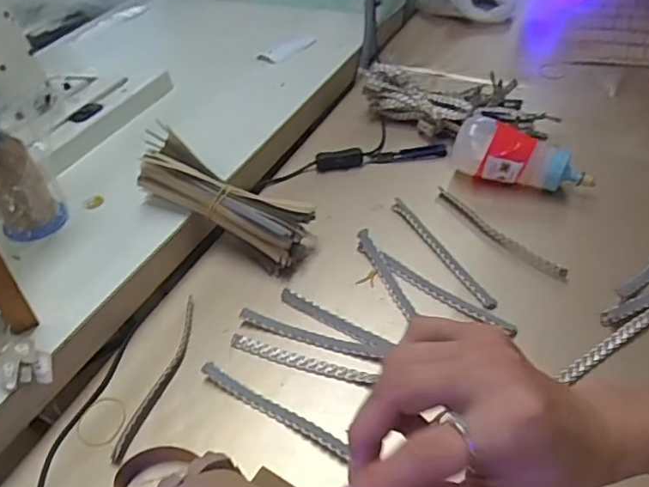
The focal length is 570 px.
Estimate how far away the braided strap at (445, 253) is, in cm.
60.7
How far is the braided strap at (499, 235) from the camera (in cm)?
61.7
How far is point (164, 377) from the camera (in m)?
0.523
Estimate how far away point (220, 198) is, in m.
0.598
